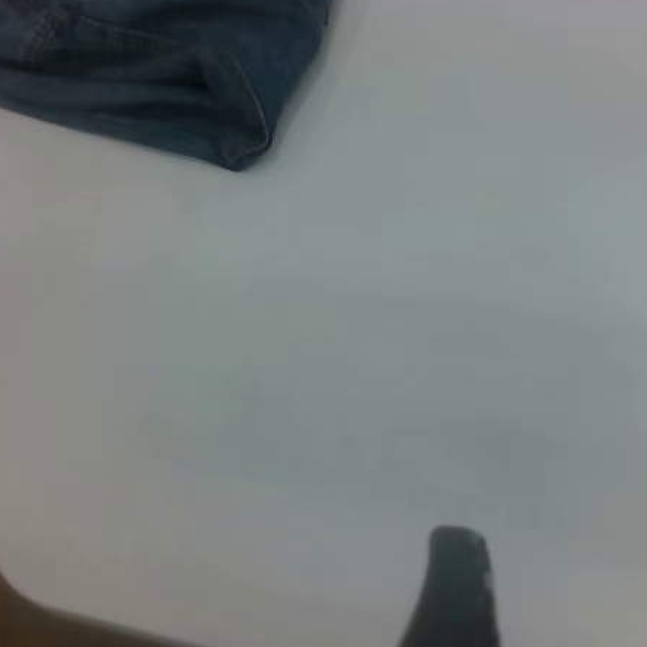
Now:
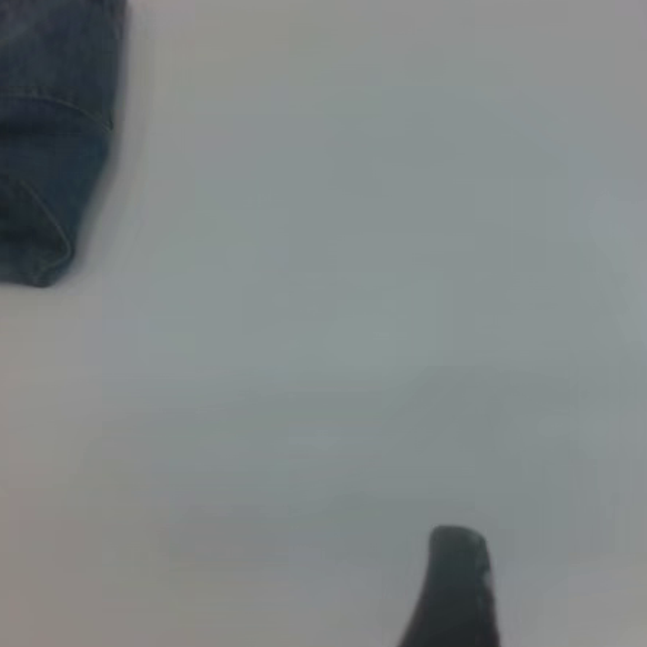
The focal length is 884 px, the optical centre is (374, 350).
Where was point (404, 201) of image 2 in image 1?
[610, 149]
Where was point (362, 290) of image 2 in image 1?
[549, 233]
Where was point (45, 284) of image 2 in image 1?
[239, 170]
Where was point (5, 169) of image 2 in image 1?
[221, 47]
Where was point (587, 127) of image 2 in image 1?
out of view
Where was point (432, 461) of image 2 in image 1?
[590, 419]
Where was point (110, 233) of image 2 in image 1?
[307, 129]
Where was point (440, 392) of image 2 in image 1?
[612, 352]
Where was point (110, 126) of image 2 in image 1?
[325, 20]
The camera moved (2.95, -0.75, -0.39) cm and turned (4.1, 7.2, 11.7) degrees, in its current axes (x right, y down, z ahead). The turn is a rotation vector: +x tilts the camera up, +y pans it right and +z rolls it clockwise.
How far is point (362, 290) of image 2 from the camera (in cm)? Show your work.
Match in image 1: (549, 233)
Lens distortion: small
Without the rotation = (549, 233) rotated by (-4.1, -7.2, -11.7) degrees = (415, 277)
Shift in x = 415 - 362 = 53 px
Pixels from centre = 415 - 374 = 41 px
Depth = (focal length * move right - pixels from centre * move ahead) / shift = (884 * 2.95 - 41 * (-0.39)) / 53 = (2607.8 - (-15.99)) / 53 = 2623.79 / 53 = 49.5 cm
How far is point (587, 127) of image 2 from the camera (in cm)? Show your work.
Match in image 1: out of view, so can't triangulate
Estimated depth: about 55.8 cm
